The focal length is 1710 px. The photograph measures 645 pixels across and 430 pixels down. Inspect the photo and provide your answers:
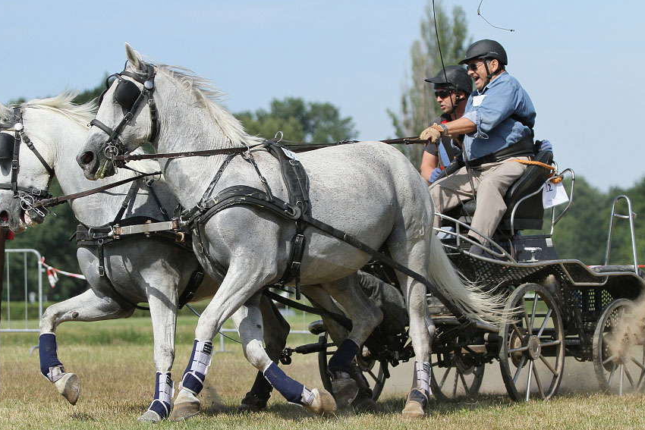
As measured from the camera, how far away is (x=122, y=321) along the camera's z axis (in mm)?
46228

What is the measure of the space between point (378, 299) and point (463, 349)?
129cm

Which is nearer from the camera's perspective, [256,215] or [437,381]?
[256,215]

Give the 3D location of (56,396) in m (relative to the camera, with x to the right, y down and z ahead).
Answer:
(-2.38, 1.62, 15.32)

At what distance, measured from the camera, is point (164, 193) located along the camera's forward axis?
40.0 ft

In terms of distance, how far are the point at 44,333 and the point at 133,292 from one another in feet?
2.42

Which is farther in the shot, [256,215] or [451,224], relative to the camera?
[451,224]

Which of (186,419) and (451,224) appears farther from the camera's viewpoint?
(451,224)

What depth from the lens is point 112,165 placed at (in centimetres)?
1080

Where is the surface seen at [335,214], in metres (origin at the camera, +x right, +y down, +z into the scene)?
(0.08, -0.01, 11.30)

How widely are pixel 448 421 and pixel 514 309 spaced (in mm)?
2204

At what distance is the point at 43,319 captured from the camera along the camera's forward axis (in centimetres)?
1220

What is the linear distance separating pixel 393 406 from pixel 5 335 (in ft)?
54.0

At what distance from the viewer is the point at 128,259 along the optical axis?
462 inches

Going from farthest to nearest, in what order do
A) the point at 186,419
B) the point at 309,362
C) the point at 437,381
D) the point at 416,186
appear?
the point at 309,362
the point at 437,381
the point at 416,186
the point at 186,419

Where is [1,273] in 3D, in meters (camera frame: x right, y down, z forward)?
(-2.73, 0.50, 14.55)

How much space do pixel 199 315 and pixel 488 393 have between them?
522 cm

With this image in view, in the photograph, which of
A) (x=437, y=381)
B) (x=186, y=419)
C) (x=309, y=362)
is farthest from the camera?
(x=309, y=362)

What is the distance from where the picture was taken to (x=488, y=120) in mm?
13725

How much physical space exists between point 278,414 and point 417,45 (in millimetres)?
46391

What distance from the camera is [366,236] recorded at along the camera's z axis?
38.2 ft

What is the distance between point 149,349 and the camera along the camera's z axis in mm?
26049

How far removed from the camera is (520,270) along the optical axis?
1366cm
